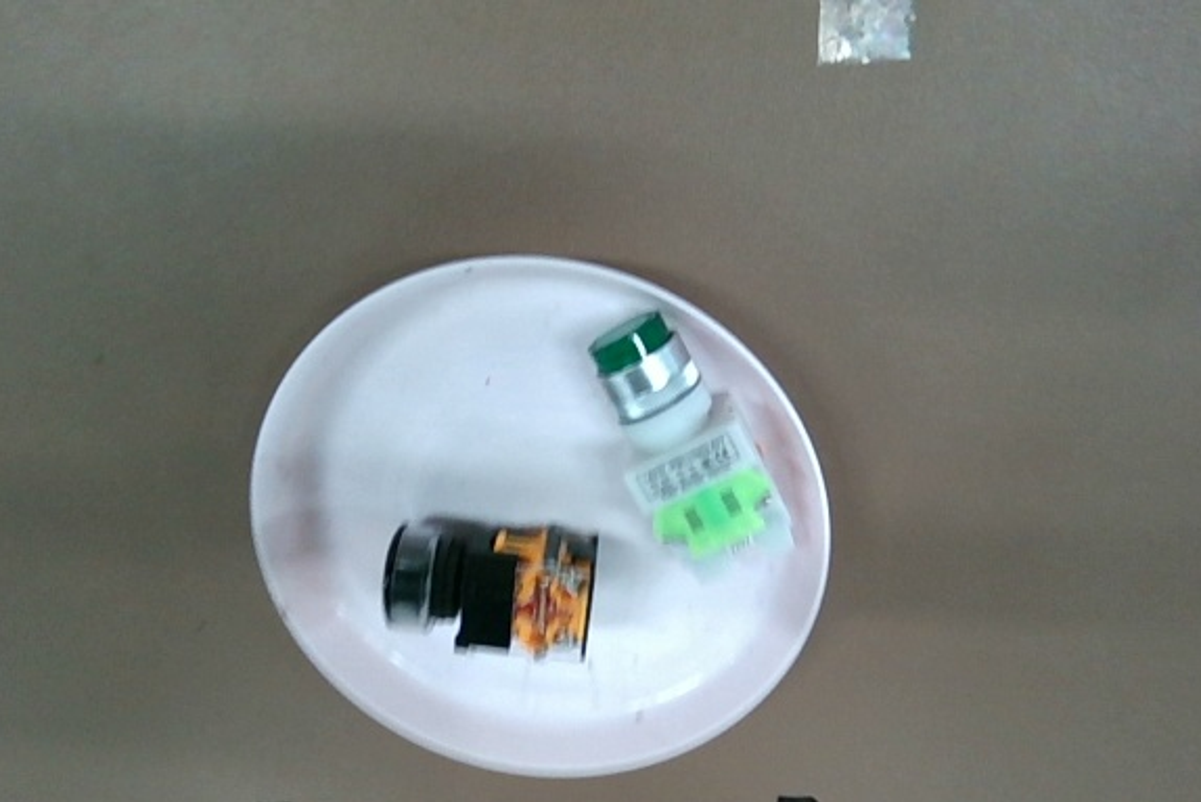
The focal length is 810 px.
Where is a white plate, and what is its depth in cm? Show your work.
Location: (448, 398)
Edge pixels: (252, 516), (827, 516)
Size in the image = 827 − 252 = 575 px
Real size ≈ 18.4 cm
Distance = focal length × real size / size in the image = 810 × 18.4 / 575 = 25.9 cm
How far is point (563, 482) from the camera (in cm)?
27.0
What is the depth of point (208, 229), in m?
0.244
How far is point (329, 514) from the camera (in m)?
0.280
